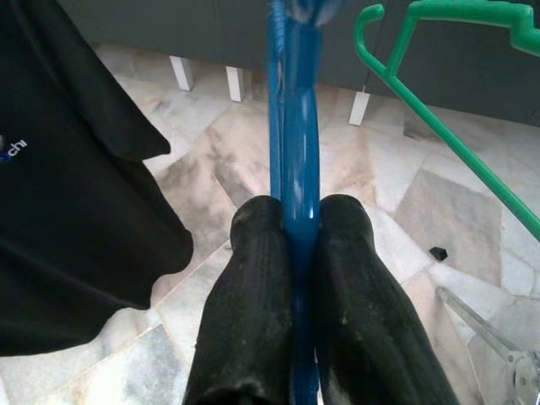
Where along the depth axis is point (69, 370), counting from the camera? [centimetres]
73 centimetres.
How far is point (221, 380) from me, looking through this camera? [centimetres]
6 centimetres.
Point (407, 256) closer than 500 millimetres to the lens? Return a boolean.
False
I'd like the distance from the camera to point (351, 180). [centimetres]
96 centimetres.
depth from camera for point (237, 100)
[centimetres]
113 centimetres.
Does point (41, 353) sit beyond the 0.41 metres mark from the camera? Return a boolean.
True
